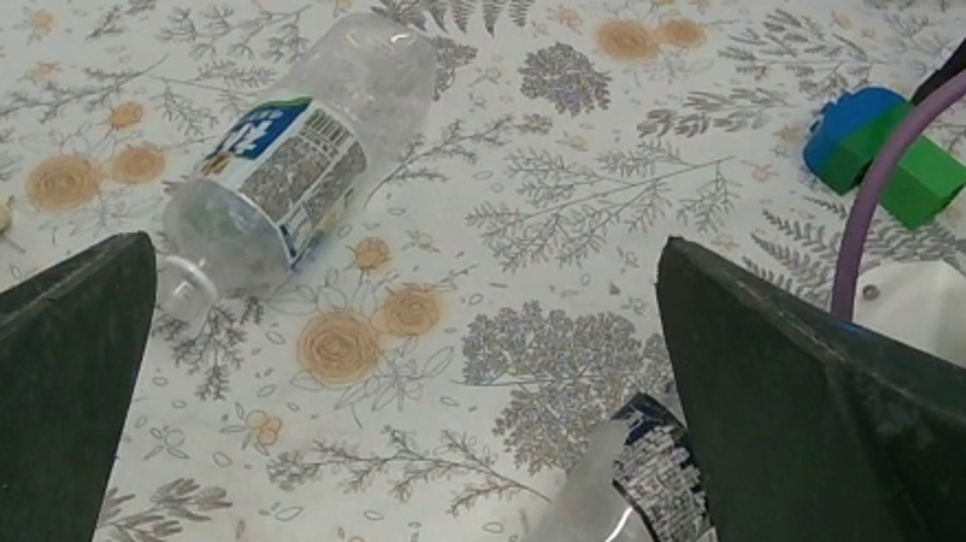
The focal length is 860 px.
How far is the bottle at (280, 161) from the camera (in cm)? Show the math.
Actual size ≈ 6.8 cm
Edges: (238, 122), (339, 216)
Size in pixels = √((339 - 238)² + (216 - 122)²) = 138 px
Depth = focal length · actual size / size in pixels = 860 · 6.8 / 138 = 42.4 cm
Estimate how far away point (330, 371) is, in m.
0.41
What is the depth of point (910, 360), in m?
0.09
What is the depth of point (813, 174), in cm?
50.5
